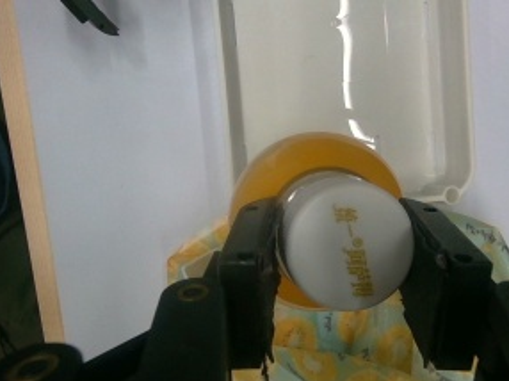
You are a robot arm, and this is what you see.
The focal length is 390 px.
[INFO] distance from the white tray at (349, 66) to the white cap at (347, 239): 28.1 cm
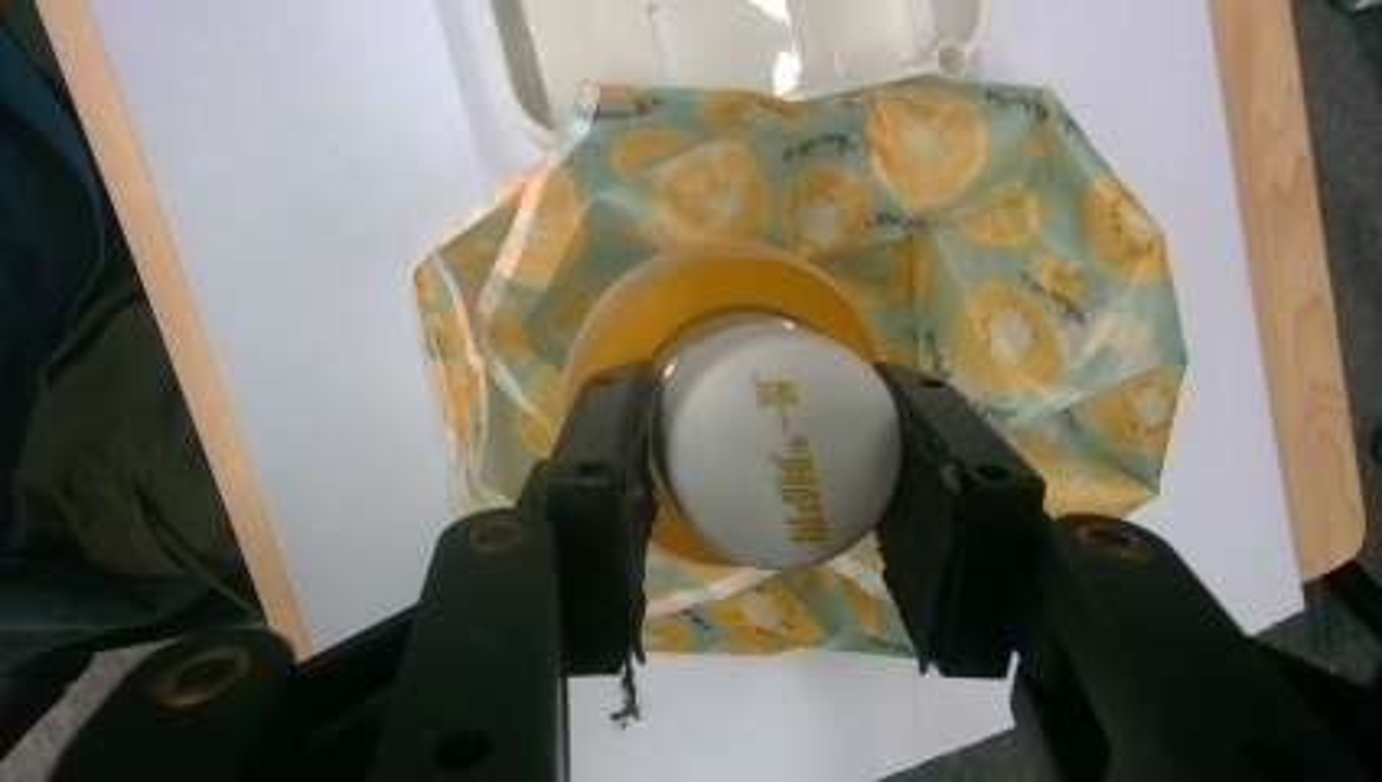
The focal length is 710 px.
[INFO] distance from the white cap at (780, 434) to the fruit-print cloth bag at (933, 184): 21.9 cm
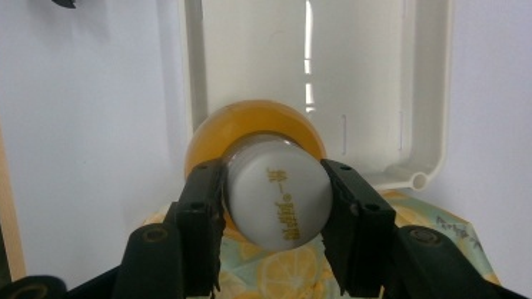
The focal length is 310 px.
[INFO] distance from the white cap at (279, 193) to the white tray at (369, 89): 22.0 cm
